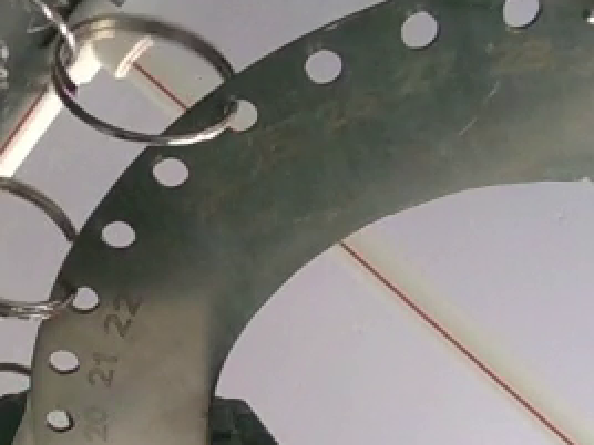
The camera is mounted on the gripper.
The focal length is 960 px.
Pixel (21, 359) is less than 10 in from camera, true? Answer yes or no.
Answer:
No
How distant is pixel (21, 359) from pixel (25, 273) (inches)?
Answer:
2.7 in
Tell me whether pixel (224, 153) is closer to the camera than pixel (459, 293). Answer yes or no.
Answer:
Yes
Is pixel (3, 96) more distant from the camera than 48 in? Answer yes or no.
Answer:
No
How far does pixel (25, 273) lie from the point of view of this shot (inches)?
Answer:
28.7 in
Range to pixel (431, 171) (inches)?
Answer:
4.8 in
